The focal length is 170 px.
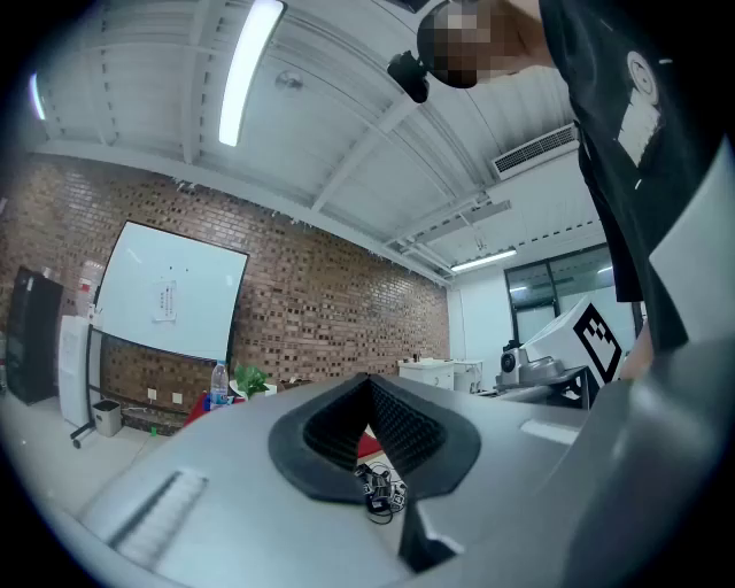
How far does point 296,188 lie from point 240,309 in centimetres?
173.2

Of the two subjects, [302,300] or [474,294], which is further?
[474,294]

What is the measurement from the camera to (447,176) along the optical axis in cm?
181.6

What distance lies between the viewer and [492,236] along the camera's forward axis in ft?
9.263

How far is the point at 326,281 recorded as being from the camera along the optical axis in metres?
2.149

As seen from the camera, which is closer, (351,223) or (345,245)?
(345,245)

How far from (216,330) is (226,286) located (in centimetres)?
35.8

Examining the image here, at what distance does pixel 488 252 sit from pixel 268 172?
4319 mm

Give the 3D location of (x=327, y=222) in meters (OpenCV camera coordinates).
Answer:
(-0.576, -0.998, 2.325)

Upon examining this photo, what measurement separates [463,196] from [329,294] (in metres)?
2.162

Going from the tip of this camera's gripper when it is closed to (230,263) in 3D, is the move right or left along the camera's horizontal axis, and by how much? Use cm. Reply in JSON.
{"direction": "left", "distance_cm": 116.8}

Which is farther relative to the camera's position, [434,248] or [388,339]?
[434,248]

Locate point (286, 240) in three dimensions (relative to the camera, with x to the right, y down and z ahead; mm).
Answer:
(-975, -618, 1908)

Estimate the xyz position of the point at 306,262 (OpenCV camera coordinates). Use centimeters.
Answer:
(-75.6, -36.4, 201.6)

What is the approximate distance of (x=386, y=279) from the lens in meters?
2.876

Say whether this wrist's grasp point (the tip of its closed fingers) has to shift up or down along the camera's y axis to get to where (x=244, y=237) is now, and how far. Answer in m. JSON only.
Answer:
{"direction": "up", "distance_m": 0.650}

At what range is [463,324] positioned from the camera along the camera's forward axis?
372.7cm

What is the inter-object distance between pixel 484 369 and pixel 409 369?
2041mm

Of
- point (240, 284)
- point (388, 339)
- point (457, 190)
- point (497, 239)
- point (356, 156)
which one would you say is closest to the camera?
point (240, 284)

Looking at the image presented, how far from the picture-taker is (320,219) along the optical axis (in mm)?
2261

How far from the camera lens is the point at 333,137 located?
1.423 m

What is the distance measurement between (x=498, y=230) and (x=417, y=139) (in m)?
2.281

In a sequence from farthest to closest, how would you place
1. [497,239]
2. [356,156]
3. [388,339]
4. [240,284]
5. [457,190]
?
[497,239], [388,339], [457,190], [356,156], [240,284]

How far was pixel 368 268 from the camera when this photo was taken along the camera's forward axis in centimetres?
266.4

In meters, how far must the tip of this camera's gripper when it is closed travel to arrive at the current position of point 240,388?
0.804

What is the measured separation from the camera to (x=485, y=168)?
62.65 inches

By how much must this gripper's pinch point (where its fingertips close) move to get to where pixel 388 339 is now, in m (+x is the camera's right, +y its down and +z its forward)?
(0.306, 0.678, 2.515)
